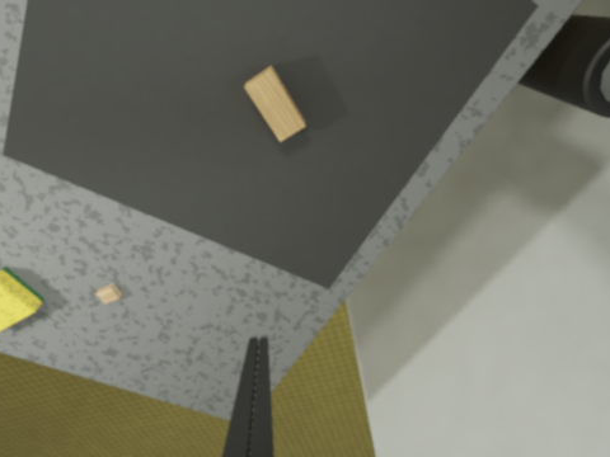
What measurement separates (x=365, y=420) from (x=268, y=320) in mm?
1623

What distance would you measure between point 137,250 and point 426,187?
1.208ft

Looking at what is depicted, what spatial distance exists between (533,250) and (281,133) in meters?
0.514

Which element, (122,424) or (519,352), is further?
(122,424)

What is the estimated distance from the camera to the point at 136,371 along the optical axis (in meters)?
0.615

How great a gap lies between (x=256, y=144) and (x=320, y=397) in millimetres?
1657

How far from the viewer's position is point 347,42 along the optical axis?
1.257 feet

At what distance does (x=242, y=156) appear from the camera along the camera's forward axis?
17.25 inches

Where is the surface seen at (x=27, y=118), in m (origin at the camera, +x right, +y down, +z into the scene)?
(-0.295, -0.117, 0.405)

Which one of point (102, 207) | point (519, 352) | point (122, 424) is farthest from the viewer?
point (122, 424)

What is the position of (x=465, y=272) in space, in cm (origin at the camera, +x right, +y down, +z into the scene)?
(32.4, 8.9, 80.3)

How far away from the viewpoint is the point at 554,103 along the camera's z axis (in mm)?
779

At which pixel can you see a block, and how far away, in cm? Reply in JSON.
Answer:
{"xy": [275, 103], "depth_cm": 38.8}

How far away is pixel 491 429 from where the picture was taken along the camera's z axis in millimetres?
611

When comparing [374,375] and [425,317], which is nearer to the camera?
[425,317]

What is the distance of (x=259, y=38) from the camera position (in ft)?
1.238

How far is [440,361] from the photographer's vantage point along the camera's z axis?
763 millimetres

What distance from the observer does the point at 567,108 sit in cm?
74.5
